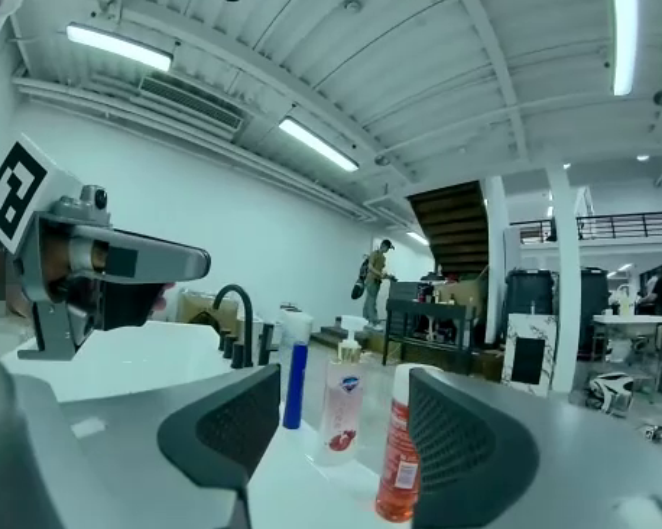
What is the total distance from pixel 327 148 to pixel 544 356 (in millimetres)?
2911

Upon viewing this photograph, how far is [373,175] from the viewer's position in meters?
3.23

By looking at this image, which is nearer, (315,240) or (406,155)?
(406,155)

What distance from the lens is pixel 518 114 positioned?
1.36 metres

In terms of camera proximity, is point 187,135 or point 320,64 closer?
point 320,64

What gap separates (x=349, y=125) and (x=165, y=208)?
238.4cm

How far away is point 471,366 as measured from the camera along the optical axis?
6.608 feet

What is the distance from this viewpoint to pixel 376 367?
7.507 ft

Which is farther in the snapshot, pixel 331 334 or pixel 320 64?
pixel 331 334

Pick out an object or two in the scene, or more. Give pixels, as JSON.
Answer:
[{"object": "faucet", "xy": [247, 336]}, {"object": "pump bottle", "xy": [344, 409]}, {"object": "red bottle", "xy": [398, 456]}]

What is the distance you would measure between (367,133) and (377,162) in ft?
1.24

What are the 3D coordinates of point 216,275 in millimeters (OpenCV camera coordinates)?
(-1516, 143, 2731)

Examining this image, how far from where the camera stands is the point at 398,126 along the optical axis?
2.18 meters

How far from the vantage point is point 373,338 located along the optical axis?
3.07 meters

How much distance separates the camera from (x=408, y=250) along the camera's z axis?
504.5cm

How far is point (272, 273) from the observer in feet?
10.63

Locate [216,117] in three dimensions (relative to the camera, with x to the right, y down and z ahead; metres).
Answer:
(-1.307, -1.619, 2.035)

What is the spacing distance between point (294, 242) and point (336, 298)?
1.31m
